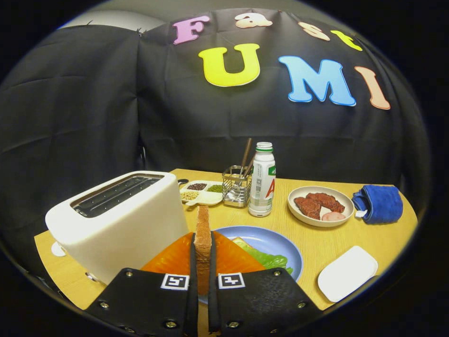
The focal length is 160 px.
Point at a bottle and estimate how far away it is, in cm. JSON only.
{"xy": [262, 184], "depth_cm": 32.8}
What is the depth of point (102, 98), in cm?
60.0
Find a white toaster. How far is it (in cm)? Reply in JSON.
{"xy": [120, 218], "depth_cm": 13.5}
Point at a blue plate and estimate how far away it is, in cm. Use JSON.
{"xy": [272, 239], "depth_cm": 24.8}
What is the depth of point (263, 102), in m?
0.553
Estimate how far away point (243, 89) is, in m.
0.566
